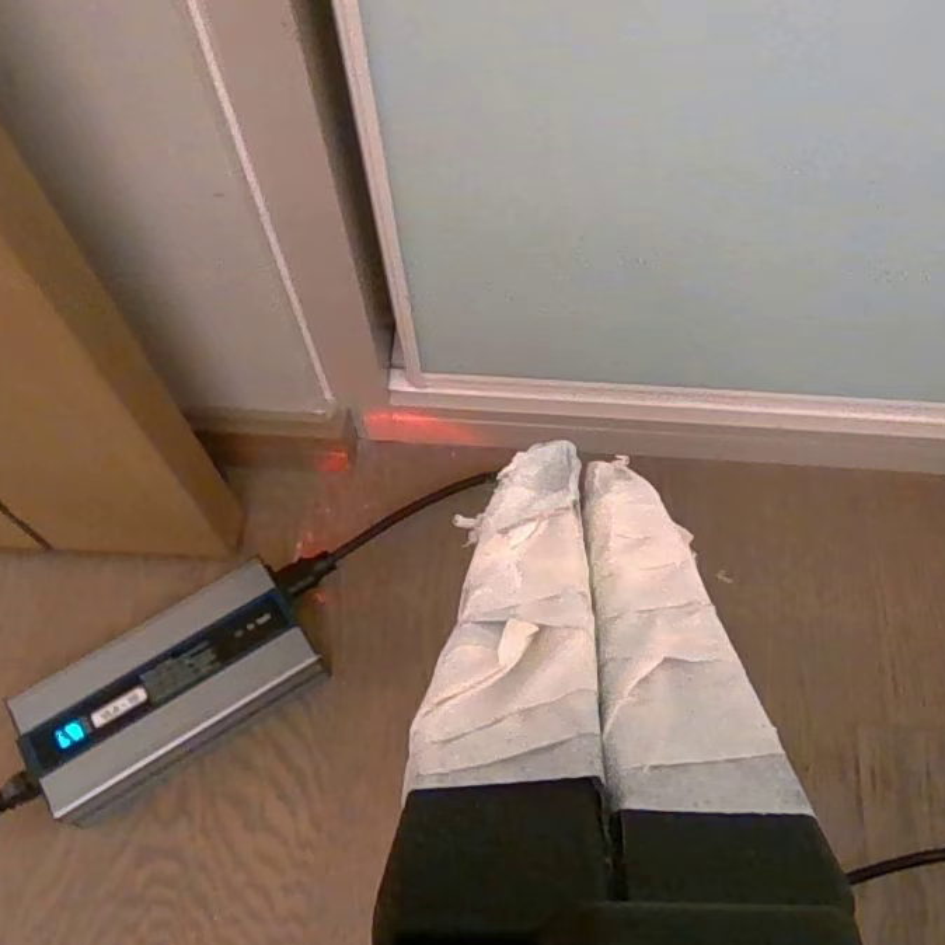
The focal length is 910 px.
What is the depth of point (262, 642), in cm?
67.8
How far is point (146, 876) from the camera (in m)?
0.660
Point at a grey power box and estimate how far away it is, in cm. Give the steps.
Location: (129, 710)
Endpoints: (28, 771), (293, 618)
Size in pixels = √((293 − 28)² + (771 − 618)²) = 306 px
Physical size ≈ 21.1 cm
Distance = focal length × physical size ÷ size in pixels = 910 × 21.1 ÷ 306 = 62.7 cm
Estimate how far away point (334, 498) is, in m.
0.784
